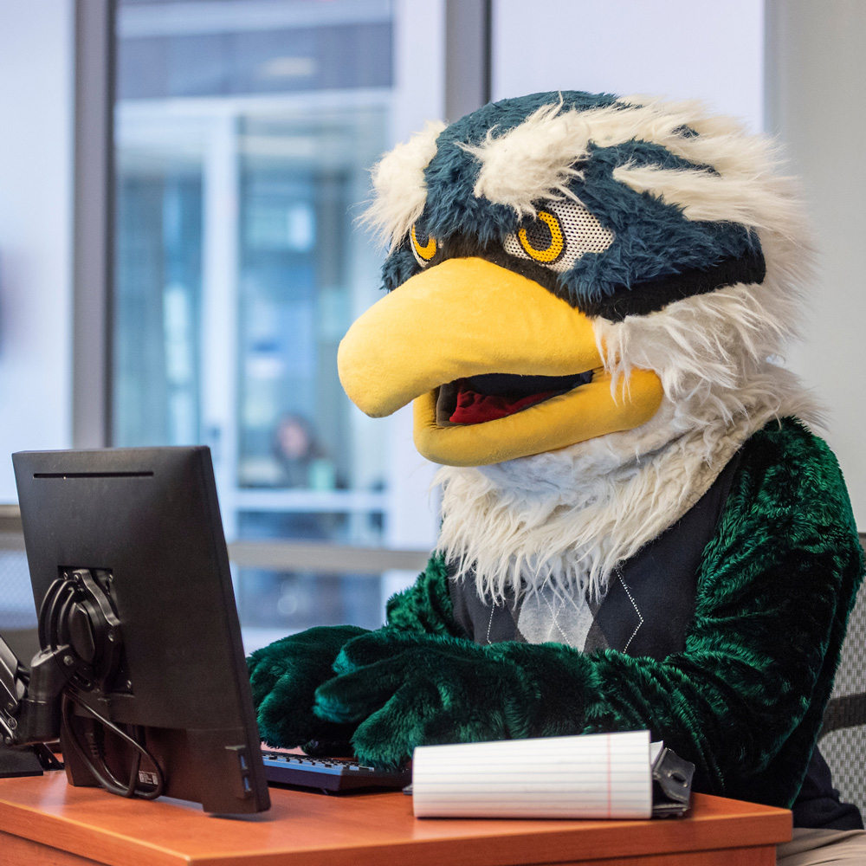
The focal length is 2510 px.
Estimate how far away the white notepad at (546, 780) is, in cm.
233.5
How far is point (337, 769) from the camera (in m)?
2.491
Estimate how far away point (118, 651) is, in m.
2.413
